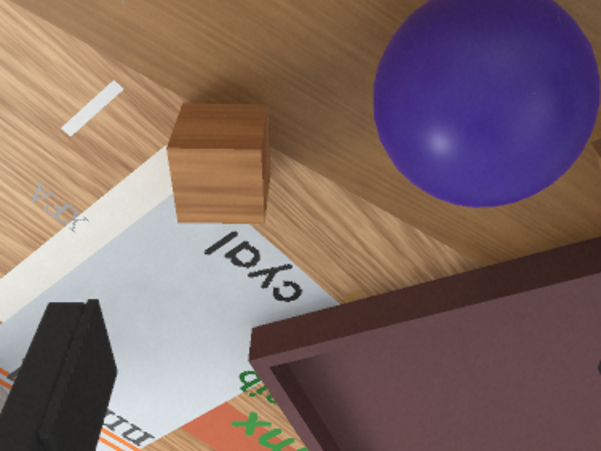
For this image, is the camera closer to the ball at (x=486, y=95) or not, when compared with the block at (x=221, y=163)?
Yes
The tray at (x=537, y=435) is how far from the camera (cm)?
About 35.8 centimetres
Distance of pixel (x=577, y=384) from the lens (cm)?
About 33.0 centimetres
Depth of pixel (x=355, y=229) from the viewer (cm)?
About 27.8 centimetres
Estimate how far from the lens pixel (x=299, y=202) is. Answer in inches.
About 10.6 inches
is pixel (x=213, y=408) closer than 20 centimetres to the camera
No
